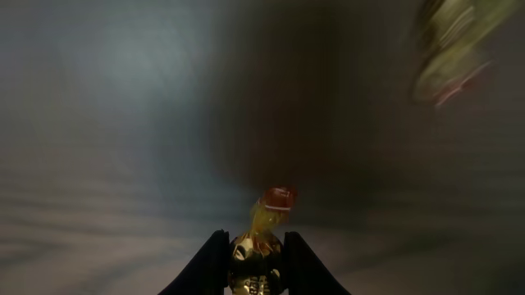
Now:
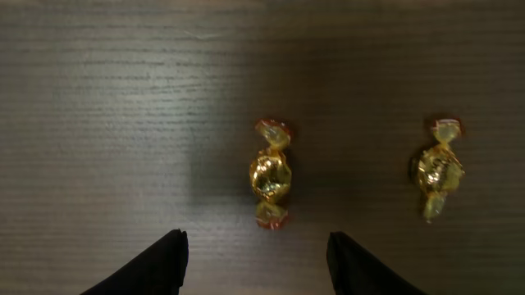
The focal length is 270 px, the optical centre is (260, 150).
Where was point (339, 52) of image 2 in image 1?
out of view
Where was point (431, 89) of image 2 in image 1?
out of view
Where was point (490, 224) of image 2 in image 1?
out of view
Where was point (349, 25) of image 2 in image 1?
out of view
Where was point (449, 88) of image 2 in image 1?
out of view
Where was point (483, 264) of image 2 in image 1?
out of view
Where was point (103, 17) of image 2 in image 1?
out of view
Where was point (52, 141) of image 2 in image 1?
out of view
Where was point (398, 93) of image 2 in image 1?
out of view
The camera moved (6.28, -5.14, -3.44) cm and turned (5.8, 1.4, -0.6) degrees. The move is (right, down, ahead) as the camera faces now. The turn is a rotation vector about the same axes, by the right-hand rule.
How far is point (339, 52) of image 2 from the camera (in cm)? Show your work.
Same point in image 1: out of view, so can't triangulate
Depth ≈ 13.2 cm
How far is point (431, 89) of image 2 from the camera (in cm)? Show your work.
Same point in image 1: out of view, so can't triangulate
Depth ≈ 13.8 cm
